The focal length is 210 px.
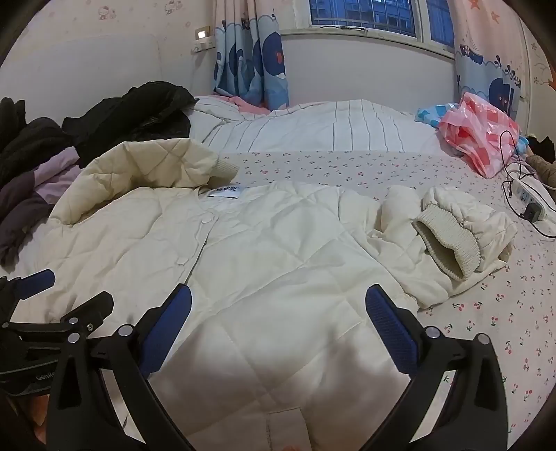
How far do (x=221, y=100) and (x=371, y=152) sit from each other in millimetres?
647

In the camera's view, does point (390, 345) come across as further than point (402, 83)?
No

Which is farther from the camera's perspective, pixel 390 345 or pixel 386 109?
pixel 386 109

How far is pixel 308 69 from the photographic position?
76.5 cm

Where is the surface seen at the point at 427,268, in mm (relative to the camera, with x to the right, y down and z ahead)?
(185, 52, 212)

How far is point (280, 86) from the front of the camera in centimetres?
76.5

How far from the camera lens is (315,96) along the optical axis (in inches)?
32.80

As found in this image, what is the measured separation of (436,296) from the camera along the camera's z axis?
18.1cm

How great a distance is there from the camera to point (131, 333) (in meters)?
0.062

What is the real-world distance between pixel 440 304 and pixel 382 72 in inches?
38.90

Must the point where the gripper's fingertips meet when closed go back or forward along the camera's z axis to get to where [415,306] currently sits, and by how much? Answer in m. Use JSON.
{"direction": "forward", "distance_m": 0.051}

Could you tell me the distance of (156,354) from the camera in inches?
2.63

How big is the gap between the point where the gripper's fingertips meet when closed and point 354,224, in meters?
0.197

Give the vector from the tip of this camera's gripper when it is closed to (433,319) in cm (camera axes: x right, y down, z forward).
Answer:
(16.2, 6.1, 3.4)

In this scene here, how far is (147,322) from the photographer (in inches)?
2.85

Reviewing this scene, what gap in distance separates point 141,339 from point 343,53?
42.59 inches

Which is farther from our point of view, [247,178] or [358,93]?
[358,93]

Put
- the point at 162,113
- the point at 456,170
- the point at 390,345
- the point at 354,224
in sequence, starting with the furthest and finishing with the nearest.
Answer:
the point at 162,113, the point at 456,170, the point at 354,224, the point at 390,345

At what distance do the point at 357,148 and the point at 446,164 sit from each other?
25.8 centimetres

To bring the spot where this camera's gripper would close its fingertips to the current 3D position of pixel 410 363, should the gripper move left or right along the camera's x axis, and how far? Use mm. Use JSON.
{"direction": "right", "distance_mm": 49}

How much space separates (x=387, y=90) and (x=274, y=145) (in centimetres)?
67.1

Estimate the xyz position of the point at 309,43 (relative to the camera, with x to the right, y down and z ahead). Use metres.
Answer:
(0.146, -0.815, 0.686)

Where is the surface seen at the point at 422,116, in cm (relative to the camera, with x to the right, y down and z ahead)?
(56.3, -42.7, 60.7)

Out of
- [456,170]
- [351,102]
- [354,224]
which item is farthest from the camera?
[351,102]

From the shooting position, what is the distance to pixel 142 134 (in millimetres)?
518

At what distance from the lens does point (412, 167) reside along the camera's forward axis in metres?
0.416

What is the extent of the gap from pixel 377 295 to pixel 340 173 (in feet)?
1.186
